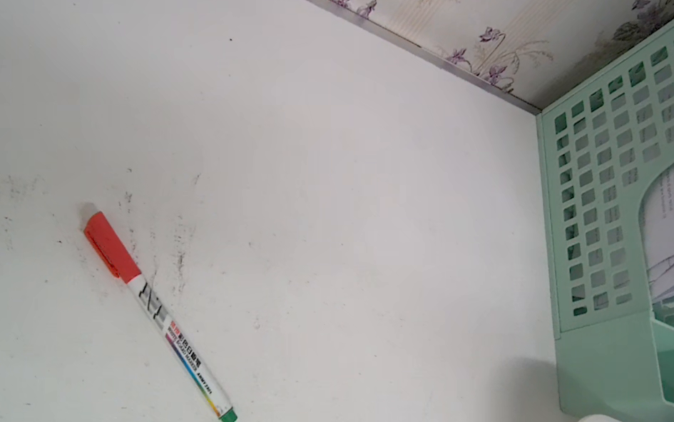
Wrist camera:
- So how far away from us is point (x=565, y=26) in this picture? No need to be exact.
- Around 55 cm
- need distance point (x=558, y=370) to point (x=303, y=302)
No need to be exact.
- Around 27 cm
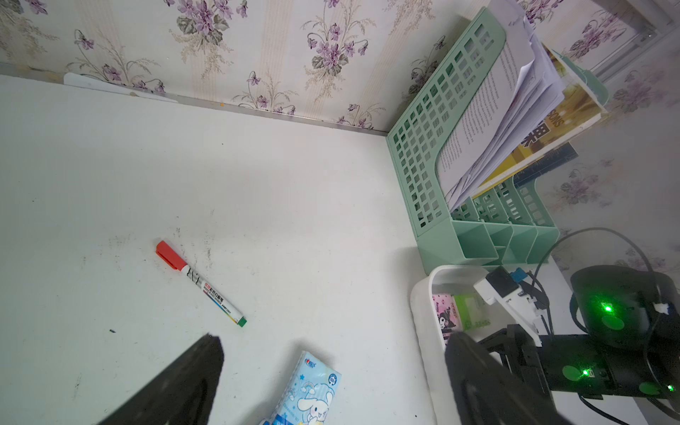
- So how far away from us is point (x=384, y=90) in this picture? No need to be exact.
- Around 54 cm
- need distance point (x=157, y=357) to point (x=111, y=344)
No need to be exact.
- Around 5 cm
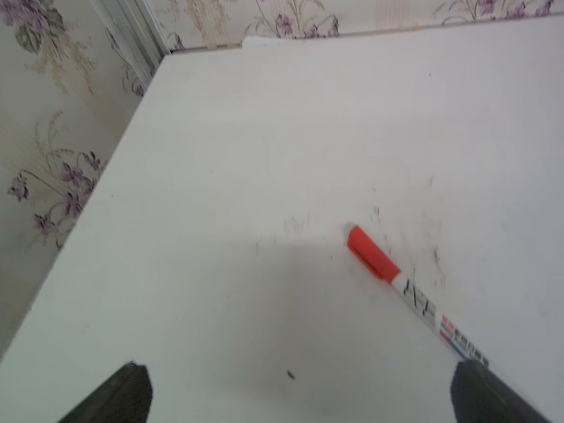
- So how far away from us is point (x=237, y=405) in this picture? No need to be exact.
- Around 19 cm
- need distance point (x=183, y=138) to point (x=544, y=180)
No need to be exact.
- Around 31 cm
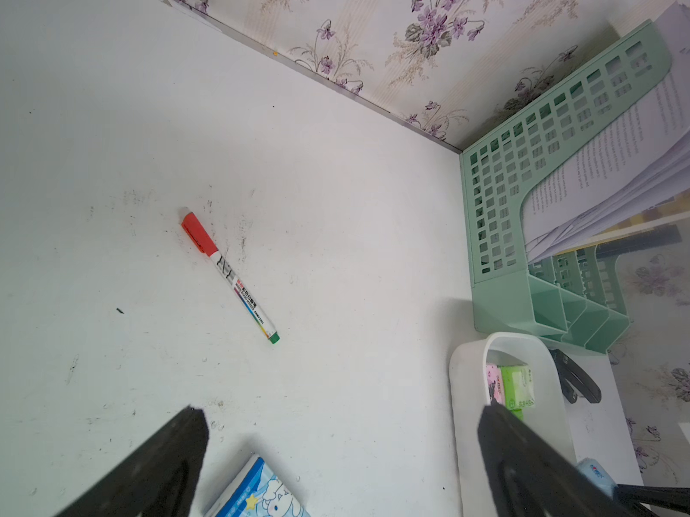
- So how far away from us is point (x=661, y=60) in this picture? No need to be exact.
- Around 33 cm
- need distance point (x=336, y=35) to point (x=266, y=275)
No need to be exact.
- Around 34 cm
